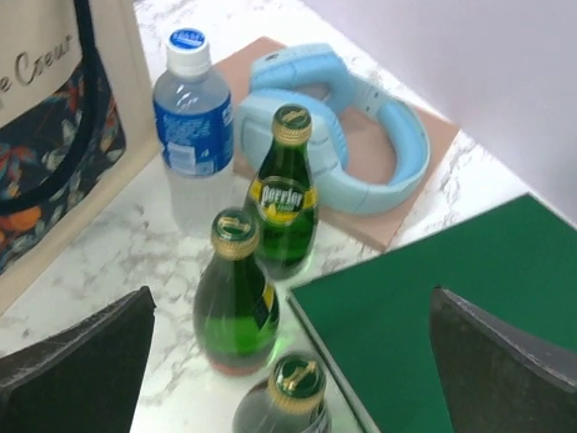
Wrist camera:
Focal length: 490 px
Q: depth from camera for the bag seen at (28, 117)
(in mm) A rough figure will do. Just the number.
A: 363
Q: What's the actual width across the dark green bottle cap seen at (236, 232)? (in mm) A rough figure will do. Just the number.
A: 26
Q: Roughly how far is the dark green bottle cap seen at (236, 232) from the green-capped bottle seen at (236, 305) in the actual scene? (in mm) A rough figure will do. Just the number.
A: 64
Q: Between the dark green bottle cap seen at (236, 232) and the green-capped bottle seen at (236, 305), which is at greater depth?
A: green-capped bottle
